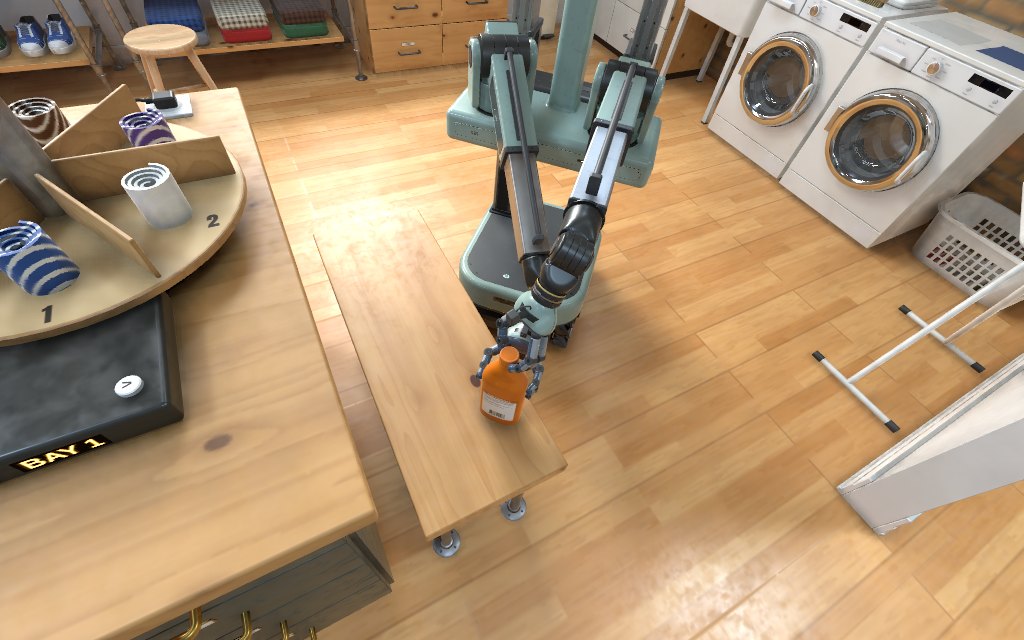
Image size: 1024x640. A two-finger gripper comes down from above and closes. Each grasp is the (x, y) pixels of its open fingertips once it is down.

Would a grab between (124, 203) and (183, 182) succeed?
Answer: Yes

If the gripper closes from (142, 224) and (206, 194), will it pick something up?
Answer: No

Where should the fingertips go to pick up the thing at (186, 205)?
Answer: [[125, 205], [187, 185]]

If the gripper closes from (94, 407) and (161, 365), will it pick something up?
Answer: Yes

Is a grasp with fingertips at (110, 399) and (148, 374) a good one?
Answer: Yes

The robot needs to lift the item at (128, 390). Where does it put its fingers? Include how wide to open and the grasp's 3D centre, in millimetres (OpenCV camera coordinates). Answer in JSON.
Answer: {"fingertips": [[106, 403], [154, 372]], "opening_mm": 52, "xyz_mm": [-440, 79, 512]}

